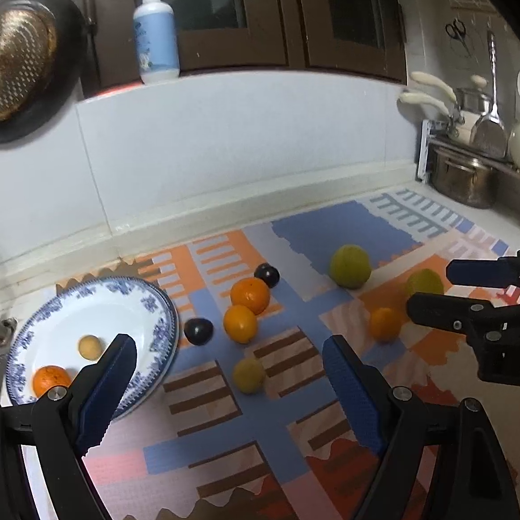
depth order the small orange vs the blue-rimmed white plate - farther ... blue-rimmed white plate
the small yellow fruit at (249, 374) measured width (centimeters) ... 3
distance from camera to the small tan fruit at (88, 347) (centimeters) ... 24
